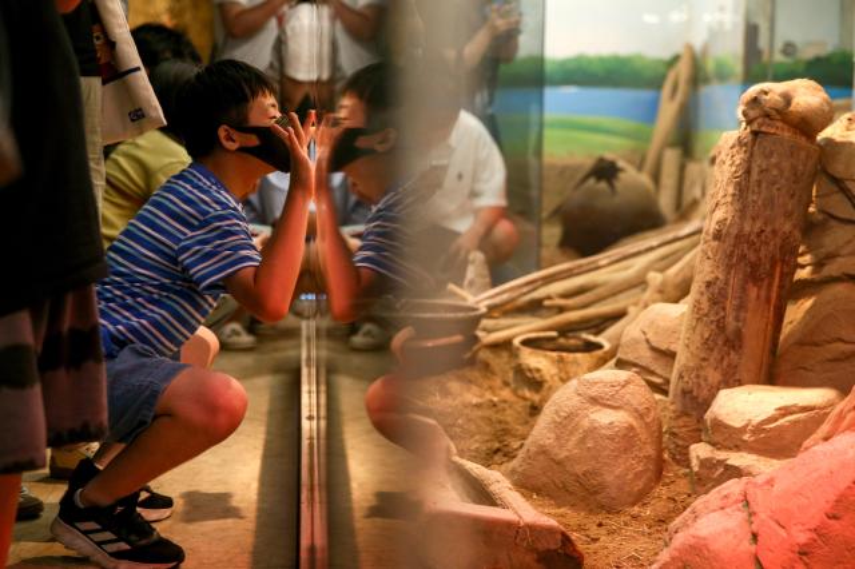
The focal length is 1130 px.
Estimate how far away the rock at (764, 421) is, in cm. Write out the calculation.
Opposite edges: (704, 415), (824, 421)
True size: about 22.9 cm
Size in the image = sqrt((824 - 704)^2 + (421 - 415)^2) = 120 px
Distance = focal length * true size / size in the image = 1130 * 22.9 / 120 = 215.6 cm
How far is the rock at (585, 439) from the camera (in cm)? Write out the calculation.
Opposite edges: (508, 470), (662, 470)
True size: about 30.9 cm
Size in the image = 662 - 508 = 154 px
Distance = focal length * true size / size in the image = 1130 * 30.9 / 154 = 226.7 cm
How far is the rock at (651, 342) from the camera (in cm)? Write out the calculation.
Opposite edges: (683, 302), (662, 394)
True size: about 24.2 cm
Size in the image = sqrt((683 - 662)^2 + (394 - 302)^2) = 94 px
Distance = focal length * true size / size in the image = 1130 * 24.2 / 94 = 290.9 cm
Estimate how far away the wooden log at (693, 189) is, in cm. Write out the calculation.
Opposite edges: (698, 160), (687, 212)
True size: about 30.6 cm
Size in the image = sqrt((698 - 687)^2 + (212 - 160)^2) = 53 px
Distance = focal length * true size / size in the image = 1130 * 30.6 / 53 = 652.4 cm
